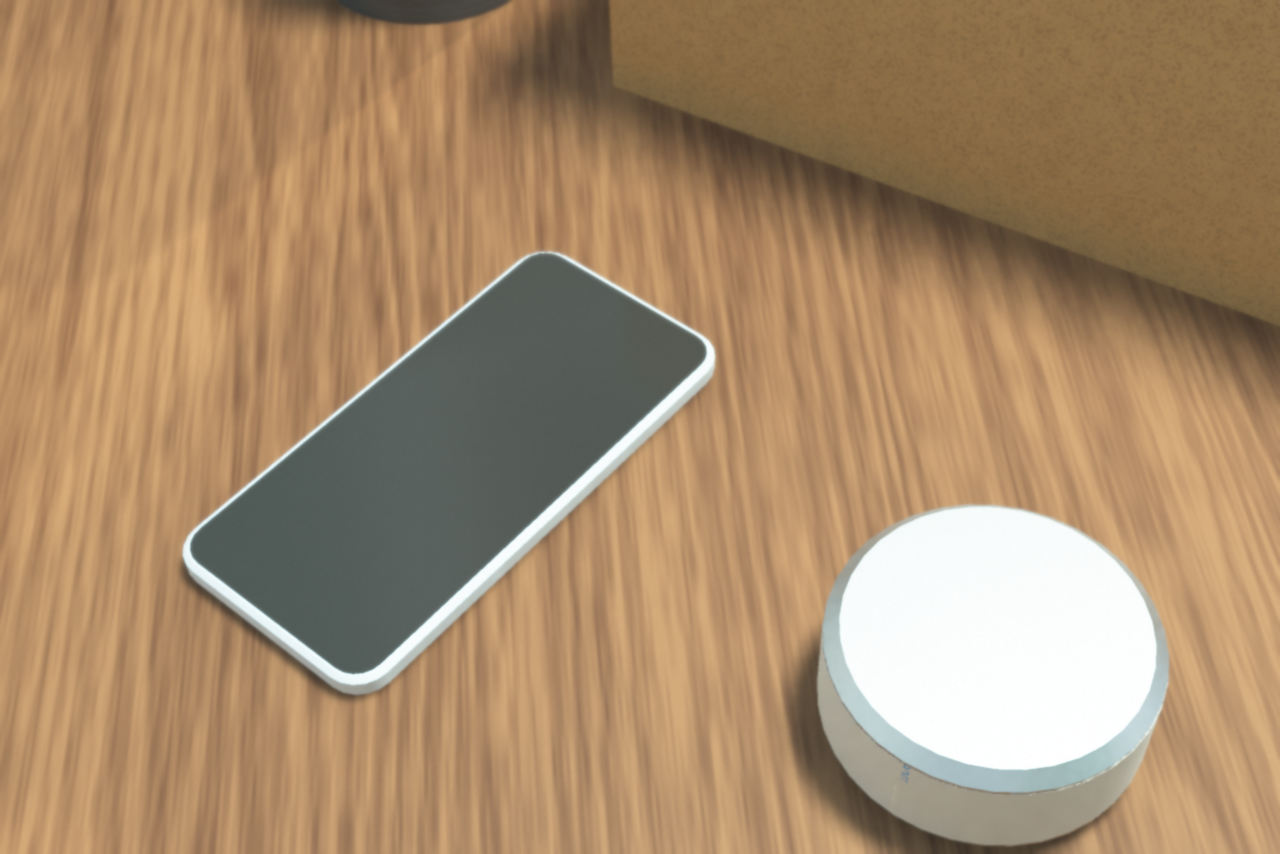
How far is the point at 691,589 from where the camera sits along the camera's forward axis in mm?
507

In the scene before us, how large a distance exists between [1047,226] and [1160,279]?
0.127 ft

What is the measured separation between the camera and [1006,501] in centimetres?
52.4

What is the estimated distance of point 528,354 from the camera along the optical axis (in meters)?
0.554

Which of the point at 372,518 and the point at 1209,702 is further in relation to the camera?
the point at 372,518

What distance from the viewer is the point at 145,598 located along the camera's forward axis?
509 millimetres

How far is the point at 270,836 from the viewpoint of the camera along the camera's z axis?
462mm

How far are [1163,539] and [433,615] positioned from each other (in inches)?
8.01

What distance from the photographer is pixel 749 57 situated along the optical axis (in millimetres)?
603

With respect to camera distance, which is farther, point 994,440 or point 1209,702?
point 994,440

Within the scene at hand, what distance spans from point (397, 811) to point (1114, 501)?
218 mm

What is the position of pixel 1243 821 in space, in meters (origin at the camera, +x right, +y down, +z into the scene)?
(0.150, 0.098, 0.458)

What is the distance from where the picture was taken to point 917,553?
47.0 centimetres

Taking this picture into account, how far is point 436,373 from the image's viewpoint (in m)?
0.550

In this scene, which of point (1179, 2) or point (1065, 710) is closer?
point (1065, 710)

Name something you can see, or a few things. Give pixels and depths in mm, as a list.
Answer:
- can (990, 674): 446 mm

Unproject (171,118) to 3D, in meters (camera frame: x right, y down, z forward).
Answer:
(-0.163, -0.107, 0.640)

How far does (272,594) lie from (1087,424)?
23.9 centimetres
